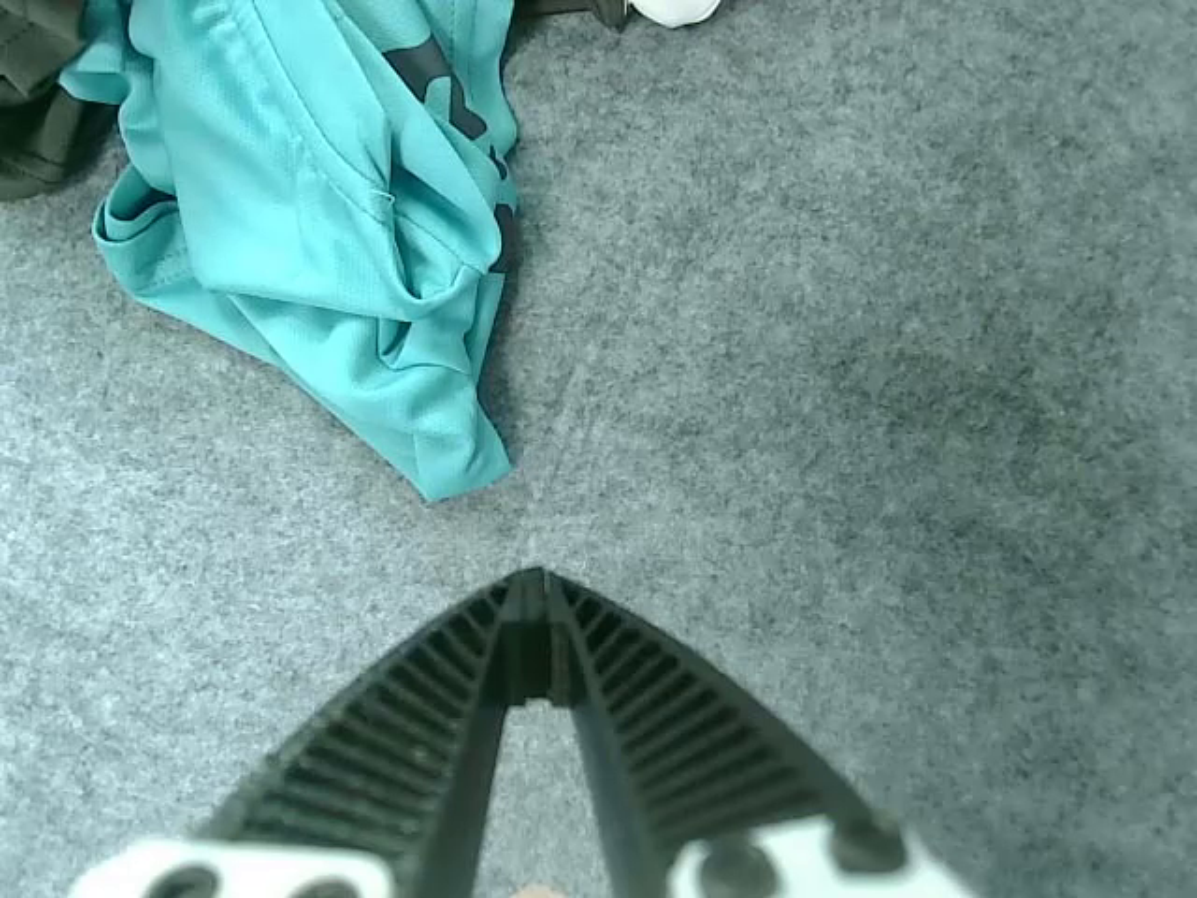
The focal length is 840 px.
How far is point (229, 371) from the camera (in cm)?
27.5
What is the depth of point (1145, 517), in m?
0.264
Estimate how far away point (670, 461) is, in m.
0.269
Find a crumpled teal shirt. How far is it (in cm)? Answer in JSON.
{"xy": [318, 227], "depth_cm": 23.4}
